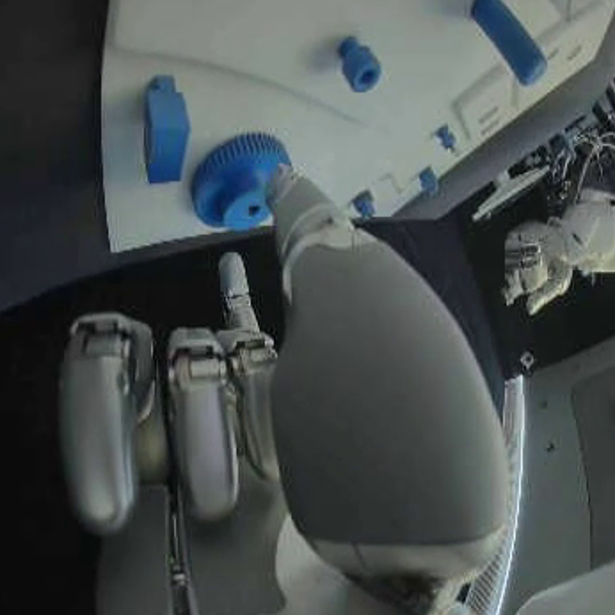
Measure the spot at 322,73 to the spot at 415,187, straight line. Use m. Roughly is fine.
Approximately 0.28 m
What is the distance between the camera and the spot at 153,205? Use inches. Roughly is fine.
Approximately 4 in
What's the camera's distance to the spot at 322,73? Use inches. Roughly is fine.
Approximately 3 in
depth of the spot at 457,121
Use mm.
Approximately 178 mm
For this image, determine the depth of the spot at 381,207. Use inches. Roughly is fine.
Approximately 12 in
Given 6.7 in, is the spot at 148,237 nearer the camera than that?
Yes
